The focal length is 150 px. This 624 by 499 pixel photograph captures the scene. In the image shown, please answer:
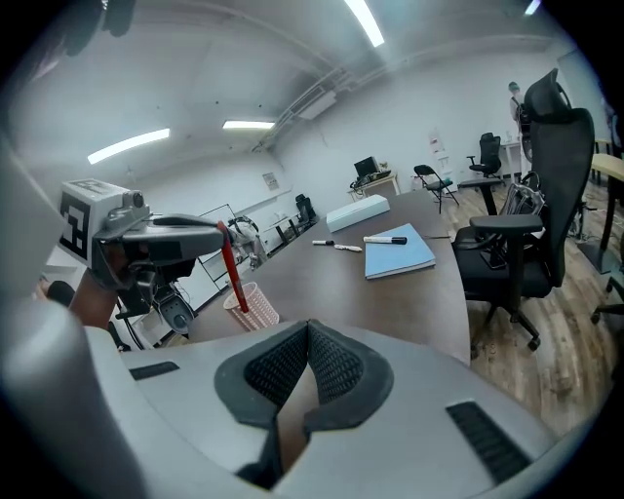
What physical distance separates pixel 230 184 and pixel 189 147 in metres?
1.363

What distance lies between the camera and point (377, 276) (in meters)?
0.304

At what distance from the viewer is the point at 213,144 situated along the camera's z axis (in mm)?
2802

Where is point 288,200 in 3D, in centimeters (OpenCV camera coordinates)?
(-75.0, -155.7, 478.5)

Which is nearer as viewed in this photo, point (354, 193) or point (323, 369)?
point (323, 369)

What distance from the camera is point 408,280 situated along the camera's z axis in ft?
0.831

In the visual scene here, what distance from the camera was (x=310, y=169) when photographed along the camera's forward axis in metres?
4.117

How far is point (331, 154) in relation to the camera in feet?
11.707

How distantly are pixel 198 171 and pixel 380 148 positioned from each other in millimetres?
4342

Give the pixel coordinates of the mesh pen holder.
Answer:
(253, 304)

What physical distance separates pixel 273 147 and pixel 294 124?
45.44 inches

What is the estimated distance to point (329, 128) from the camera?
3229 millimetres

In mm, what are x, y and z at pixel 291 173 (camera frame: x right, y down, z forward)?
(-646, -2417, 4586)

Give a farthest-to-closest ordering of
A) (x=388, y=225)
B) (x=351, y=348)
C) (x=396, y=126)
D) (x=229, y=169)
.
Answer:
(x=229, y=169)
(x=396, y=126)
(x=388, y=225)
(x=351, y=348)

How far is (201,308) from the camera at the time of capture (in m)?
2.574

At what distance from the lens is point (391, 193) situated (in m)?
2.616

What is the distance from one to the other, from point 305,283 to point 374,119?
12.898 feet

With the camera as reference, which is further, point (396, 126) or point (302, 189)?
point (302, 189)
